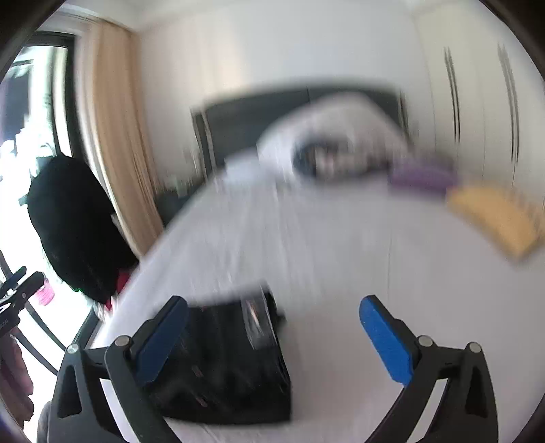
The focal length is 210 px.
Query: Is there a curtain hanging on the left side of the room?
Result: Yes, a beige curtain hangs on the left side, next to the window.
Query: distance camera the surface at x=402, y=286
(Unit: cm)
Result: About 34.6 cm
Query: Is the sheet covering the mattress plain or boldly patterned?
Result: The sheet looks plain, with no bold pattern on it.
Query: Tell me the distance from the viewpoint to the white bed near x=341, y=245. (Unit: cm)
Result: About 50.8 cm
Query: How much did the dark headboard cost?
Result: I can't tell what the headboard cost from this photo.
